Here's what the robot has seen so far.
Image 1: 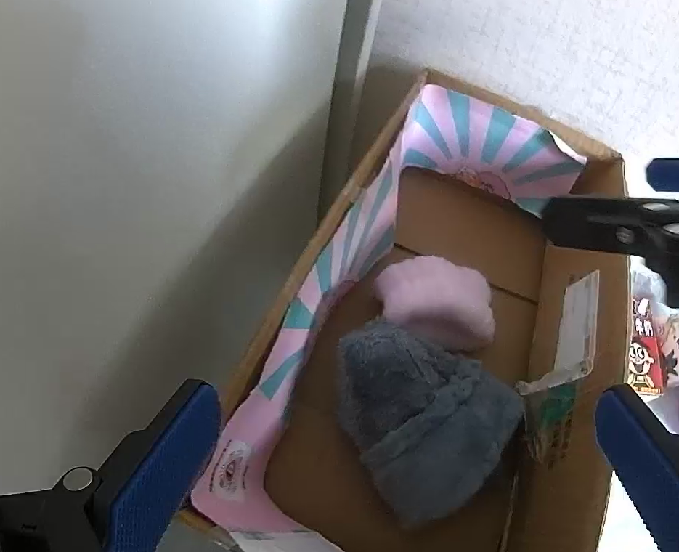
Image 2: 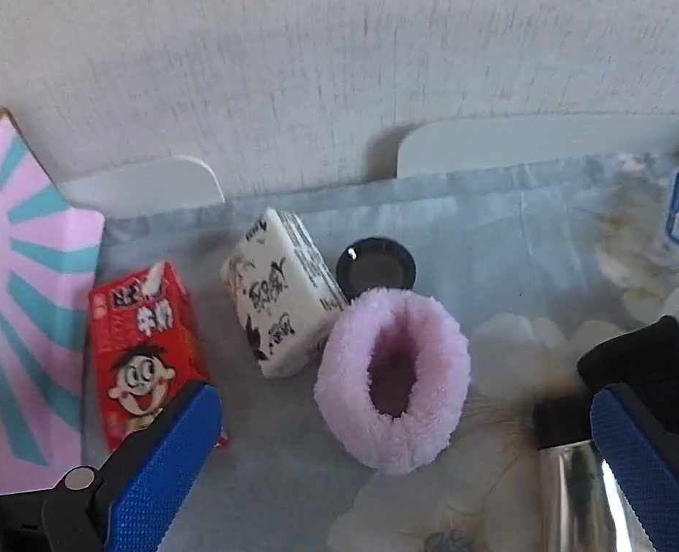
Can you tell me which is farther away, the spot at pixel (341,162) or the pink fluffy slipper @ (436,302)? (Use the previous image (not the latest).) The spot at pixel (341,162)
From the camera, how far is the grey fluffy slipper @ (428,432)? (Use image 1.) Roughly 221mm
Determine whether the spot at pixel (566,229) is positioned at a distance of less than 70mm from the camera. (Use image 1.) No
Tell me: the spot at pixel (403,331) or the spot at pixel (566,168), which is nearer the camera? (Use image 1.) The spot at pixel (403,331)
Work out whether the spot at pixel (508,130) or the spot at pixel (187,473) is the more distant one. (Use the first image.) The spot at pixel (508,130)
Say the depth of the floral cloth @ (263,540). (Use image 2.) Roughly 161mm
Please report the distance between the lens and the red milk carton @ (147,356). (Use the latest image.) Roughly 181mm
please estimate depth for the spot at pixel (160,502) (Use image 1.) Roughly 78mm
